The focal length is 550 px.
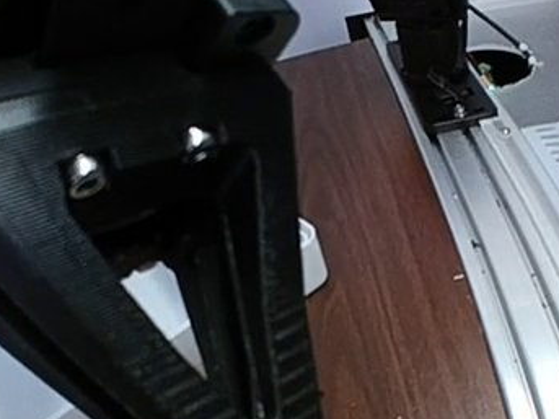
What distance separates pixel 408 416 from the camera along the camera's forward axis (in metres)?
0.28

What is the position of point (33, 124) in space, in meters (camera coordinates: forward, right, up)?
(0.078, -0.037, 0.014)

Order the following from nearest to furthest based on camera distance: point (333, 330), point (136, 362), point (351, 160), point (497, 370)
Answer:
point (136, 362), point (497, 370), point (333, 330), point (351, 160)

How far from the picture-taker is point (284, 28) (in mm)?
100

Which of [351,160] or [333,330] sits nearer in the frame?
[333,330]

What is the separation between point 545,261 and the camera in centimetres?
32.8

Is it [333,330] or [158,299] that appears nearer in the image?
[333,330]

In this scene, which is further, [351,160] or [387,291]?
[351,160]

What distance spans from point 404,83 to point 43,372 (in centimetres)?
49.8

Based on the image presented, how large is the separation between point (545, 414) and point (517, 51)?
1.348 ft

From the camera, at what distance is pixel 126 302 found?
0.261 ft

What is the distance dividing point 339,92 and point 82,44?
0.51m

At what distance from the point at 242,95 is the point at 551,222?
1.042ft

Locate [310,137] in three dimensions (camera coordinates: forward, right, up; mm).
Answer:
(524, 30, 69)

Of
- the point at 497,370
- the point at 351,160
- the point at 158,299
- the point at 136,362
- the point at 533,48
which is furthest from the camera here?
the point at 533,48

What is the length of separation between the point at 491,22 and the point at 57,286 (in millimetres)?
621

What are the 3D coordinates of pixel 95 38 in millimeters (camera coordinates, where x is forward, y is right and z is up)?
(85, -30, 29)

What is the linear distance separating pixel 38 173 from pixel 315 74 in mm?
575

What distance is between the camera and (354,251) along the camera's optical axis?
0.39 metres

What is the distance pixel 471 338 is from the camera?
304mm

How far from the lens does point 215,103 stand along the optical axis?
0.10m

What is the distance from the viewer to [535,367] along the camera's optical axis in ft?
0.90

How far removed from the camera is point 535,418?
25.4 centimetres
